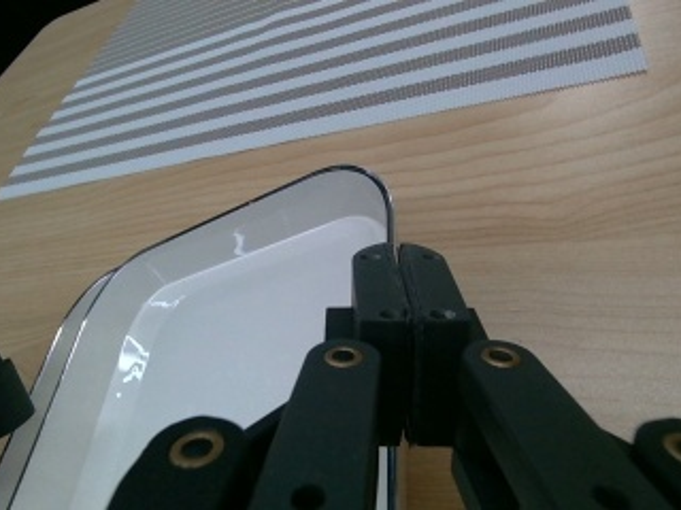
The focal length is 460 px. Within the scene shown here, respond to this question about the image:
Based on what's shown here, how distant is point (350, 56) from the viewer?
28.4cm

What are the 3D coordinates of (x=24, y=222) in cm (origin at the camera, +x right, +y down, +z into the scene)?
(-22.4, -2.3, 33.4)

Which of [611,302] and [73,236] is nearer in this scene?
[611,302]

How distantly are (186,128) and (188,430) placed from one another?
29.3 cm

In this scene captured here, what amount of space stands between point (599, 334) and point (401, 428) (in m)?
0.091

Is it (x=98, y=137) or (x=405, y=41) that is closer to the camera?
(x=405, y=41)

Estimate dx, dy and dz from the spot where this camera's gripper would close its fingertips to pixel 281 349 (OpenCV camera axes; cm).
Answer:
(-3.5, 2.9, 6.4)

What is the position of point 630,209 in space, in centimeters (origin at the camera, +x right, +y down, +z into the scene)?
(10.2, -1.6, 15.8)

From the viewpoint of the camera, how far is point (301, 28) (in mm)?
331

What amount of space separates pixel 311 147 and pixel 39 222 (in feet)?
0.690

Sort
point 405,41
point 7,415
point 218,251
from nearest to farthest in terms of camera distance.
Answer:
point 7,415 → point 218,251 → point 405,41

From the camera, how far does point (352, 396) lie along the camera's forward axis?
2.46 inches

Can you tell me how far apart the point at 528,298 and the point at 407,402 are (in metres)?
0.092

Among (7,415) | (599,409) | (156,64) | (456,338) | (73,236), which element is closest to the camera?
(456,338)

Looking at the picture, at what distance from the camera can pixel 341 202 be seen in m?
0.182

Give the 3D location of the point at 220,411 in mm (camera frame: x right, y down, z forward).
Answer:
(-44, 58, 173)

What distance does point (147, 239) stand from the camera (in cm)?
26.3

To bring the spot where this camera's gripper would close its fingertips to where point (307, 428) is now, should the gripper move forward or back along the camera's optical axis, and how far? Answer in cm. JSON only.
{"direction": "back", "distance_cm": 5.5}

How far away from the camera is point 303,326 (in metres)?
0.176

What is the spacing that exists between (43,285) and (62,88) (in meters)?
0.272

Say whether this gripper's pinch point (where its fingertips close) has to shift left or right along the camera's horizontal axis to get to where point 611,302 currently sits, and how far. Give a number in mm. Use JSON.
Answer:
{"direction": "right", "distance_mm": 73}

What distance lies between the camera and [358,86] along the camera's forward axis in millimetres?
263

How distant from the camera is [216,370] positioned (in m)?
0.185

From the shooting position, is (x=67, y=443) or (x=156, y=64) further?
(x=156, y=64)

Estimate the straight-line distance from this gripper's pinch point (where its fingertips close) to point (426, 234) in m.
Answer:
0.080

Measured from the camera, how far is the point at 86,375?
0.641 ft

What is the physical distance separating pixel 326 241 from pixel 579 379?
0.103 m
